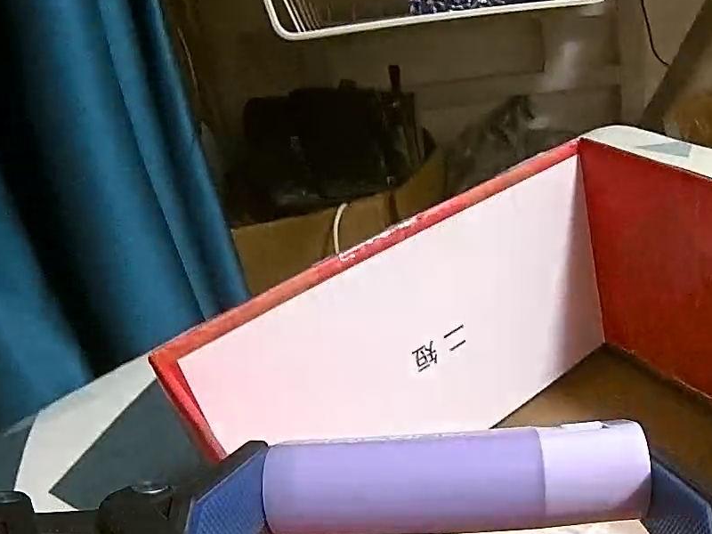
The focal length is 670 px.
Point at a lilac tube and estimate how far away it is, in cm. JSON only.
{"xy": [586, 472], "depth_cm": 12.8}
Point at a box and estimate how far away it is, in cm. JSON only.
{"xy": [596, 283], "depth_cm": 35.7}
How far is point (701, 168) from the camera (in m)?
0.281
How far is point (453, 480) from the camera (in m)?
0.130
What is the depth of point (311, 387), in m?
0.261
